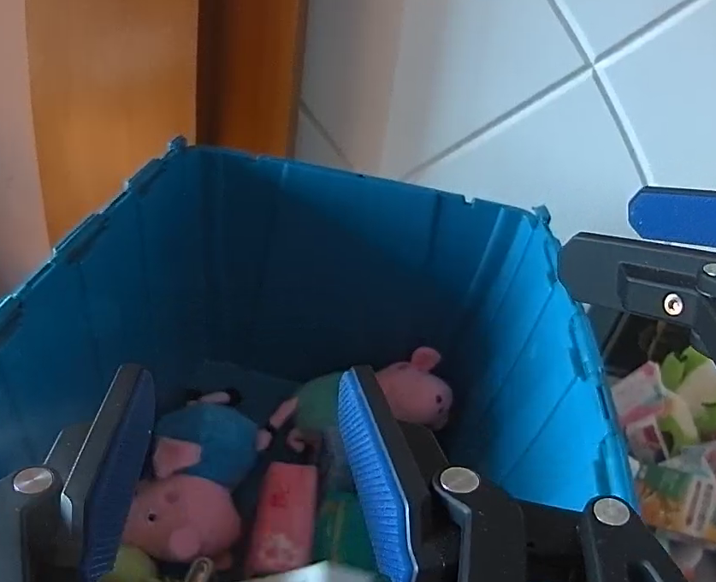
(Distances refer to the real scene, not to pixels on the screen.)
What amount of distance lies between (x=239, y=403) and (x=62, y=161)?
49.8cm

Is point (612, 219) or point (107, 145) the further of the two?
point (612, 219)

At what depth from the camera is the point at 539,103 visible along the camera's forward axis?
72.9cm

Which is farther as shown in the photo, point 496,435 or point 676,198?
point 496,435

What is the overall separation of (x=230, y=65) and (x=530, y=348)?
1.734 ft

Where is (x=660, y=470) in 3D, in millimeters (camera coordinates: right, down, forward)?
(376, 219, 540)

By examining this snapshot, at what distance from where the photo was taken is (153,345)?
49.9 cm

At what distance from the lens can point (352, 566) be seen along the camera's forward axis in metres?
0.445

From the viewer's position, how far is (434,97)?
751 mm

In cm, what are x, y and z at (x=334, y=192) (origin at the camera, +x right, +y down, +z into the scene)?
(-2.3, -10.2, 54.6)

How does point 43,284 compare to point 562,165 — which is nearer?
point 43,284

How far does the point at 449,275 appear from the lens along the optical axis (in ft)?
1.921

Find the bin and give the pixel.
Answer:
(327, 239)

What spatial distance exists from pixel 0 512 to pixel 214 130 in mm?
725

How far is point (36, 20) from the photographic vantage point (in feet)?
1.979

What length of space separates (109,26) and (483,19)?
53.1 cm

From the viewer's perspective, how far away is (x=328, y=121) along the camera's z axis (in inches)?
31.46

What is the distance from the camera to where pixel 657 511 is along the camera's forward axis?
498 millimetres
